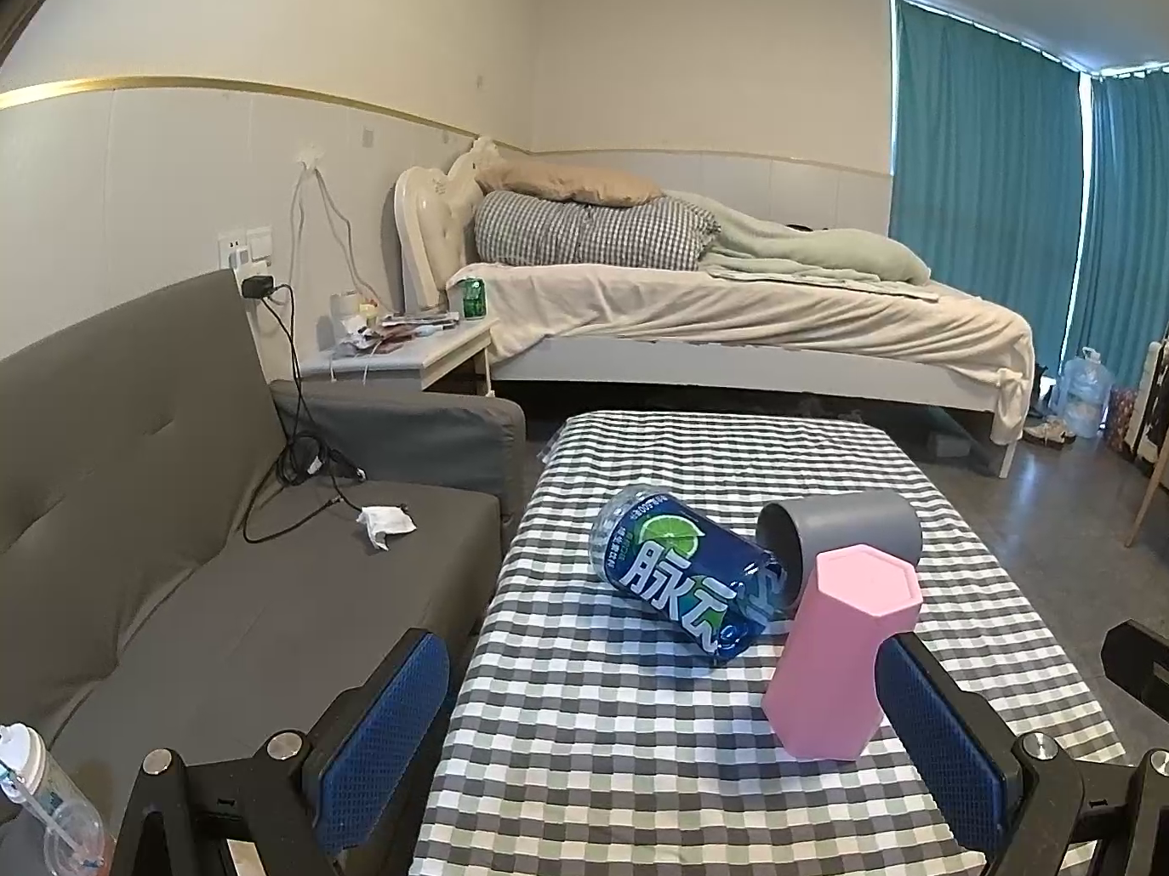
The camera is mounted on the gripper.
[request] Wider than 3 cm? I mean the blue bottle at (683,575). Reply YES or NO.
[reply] YES
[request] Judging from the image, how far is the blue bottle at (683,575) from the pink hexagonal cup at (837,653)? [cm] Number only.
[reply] 9.9
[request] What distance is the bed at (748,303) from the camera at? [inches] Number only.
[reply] 58.1
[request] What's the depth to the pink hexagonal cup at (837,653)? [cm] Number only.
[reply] 20.5
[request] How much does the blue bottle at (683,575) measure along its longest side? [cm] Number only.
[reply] 12.1
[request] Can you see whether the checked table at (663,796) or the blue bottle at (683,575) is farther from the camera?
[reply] blue bottle
